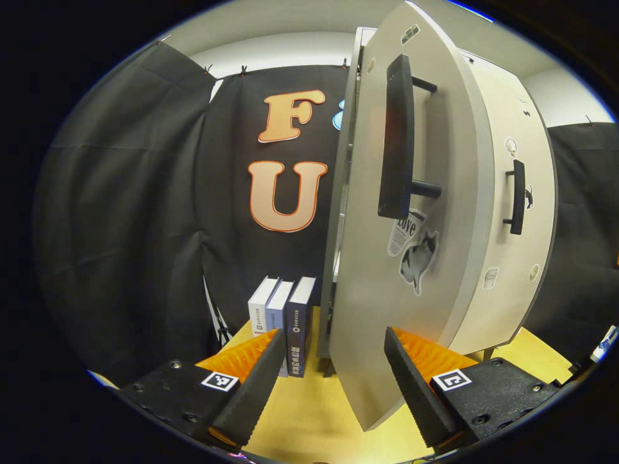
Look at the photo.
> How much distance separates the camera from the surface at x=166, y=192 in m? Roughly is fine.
About 0.65 metres from the camera.
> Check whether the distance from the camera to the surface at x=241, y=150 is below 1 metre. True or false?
true
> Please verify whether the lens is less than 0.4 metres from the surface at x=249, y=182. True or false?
false
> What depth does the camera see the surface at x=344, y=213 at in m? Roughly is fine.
The camera is 0.32 metres from the surface at x=344, y=213.
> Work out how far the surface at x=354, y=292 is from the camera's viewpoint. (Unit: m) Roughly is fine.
Estimated at 0.25 metres.
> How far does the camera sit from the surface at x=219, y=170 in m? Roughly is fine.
0.81 metres or so.
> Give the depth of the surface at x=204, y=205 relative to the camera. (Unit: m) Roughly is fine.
Maybe 0.80 metres.
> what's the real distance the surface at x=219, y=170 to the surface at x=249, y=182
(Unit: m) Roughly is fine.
~0.17 metres
